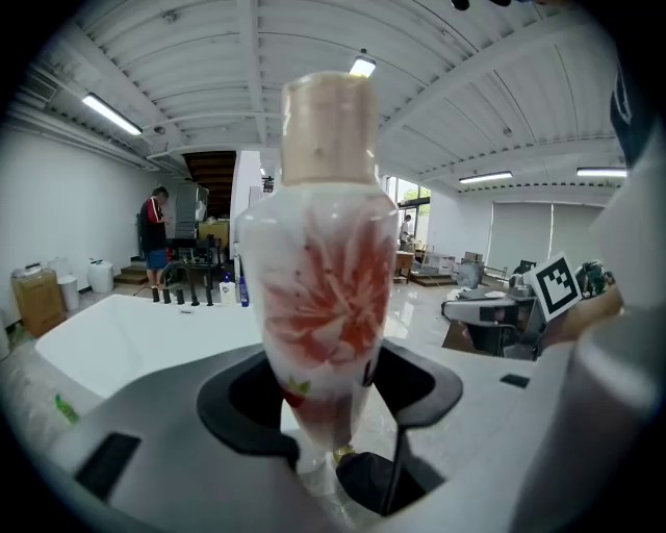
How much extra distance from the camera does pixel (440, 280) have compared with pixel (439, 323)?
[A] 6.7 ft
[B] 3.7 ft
A

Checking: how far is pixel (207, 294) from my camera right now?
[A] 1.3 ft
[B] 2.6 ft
B

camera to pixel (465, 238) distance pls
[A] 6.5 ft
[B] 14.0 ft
B

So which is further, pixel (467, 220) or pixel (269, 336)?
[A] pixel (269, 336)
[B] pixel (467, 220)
B

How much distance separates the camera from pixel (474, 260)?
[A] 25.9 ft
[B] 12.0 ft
B

